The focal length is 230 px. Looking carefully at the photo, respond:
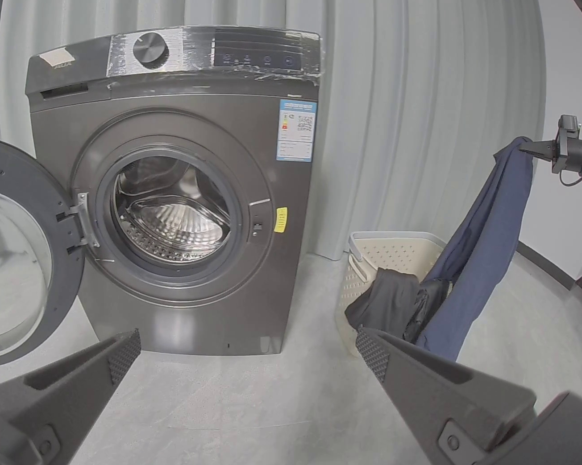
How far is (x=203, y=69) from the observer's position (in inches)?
11.97

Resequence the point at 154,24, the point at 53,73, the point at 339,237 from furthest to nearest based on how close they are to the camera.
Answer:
the point at 339,237, the point at 154,24, the point at 53,73

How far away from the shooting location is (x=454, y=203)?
52.47 inches

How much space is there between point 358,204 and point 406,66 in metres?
0.720

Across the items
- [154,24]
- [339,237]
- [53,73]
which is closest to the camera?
[53,73]

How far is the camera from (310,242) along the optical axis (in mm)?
1244

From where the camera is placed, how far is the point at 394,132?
99.1 cm

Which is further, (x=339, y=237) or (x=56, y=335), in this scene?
(x=339, y=237)

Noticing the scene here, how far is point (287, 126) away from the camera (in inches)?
15.33

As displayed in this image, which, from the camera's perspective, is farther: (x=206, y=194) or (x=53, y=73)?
(x=206, y=194)

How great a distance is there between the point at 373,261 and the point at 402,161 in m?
0.614

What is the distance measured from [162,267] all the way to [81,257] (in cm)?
20.1

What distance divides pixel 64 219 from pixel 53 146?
0.156 meters

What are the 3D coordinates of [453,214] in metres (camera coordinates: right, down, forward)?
(1.042, -0.097, 1.356)

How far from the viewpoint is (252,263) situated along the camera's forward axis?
1.677ft

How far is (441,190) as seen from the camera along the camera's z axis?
121.5 centimetres

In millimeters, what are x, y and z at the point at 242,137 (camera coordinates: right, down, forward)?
(-82, -168, 382)

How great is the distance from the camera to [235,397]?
557 mm

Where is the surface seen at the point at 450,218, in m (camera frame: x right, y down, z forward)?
(1.025, -0.073, 1.375)

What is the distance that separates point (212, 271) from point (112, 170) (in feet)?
1.000

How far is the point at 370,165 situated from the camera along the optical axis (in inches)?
43.18

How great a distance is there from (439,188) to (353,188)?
572mm

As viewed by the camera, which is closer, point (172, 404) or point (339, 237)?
point (172, 404)
